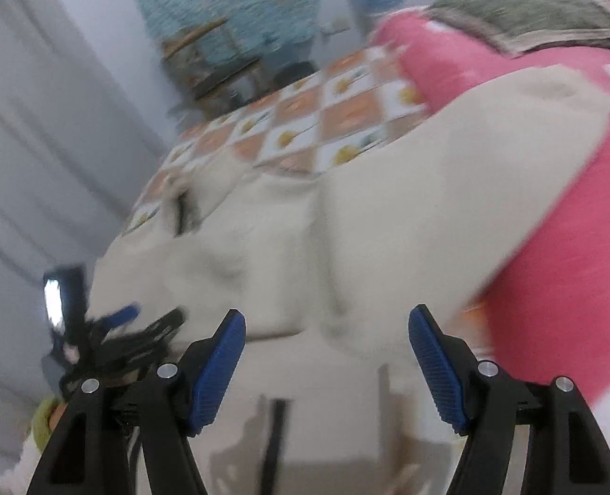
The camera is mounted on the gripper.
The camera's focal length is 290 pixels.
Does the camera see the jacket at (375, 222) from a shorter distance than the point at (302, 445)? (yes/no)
no
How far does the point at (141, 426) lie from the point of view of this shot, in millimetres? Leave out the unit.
53
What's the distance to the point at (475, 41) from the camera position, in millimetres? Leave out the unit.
332
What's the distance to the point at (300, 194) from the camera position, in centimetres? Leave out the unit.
31.5
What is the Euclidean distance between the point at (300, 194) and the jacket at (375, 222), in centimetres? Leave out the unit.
11.7
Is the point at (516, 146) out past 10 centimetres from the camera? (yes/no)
yes
